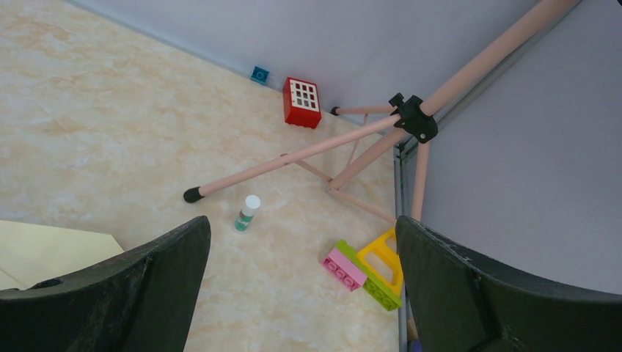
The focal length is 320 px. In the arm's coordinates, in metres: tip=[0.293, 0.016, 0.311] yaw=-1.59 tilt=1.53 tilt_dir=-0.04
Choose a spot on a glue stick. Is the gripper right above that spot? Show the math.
Glue stick: pixel (251, 202)
Going straight down, the gripper lands at: (208, 340)
Offset right in the picture ≈ 0.014 m
Offset up in the picture ≈ 0.143 m
Picture right, in the arm's axes = (cos(yaw), sin(yaw)) = (cos(-1.59), sin(-1.59)) = (-0.019, -1.000)
Picture up, in the arm's axes = (-sin(yaw), cos(yaw)) = (1.000, -0.019)
Move = offset right × picture right + offset up × picture up = 0.014 × (-0.019, -1.000) + 0.143 × (1.000, -0.019) = (0.143, -0.017) m
Goal = tip + move = (0.293, 0.016) + (0.143, -0.017) = (0.436, -0.001) m
Distance to move = √(0.143² + (-0.017)²) = 0.144 m
Lined up (within 0.02 m)? 0.144 ≥ 0.02, so no
